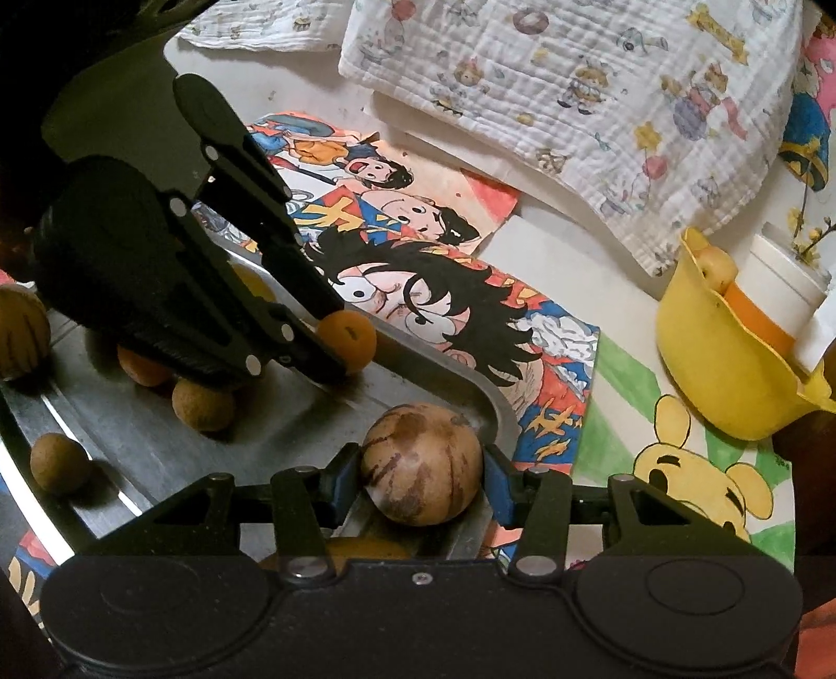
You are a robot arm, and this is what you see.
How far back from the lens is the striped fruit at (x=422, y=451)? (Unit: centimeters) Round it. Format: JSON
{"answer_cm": 13}
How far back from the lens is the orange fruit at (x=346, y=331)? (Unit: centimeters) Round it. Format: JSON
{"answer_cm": 19}
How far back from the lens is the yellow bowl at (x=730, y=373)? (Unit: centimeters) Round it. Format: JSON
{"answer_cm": 22}
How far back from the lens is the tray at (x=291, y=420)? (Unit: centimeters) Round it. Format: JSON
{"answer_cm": 18}
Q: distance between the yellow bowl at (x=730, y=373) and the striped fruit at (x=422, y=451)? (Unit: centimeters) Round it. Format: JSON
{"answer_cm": 24}
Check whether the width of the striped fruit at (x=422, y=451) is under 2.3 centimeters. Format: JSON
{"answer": false}
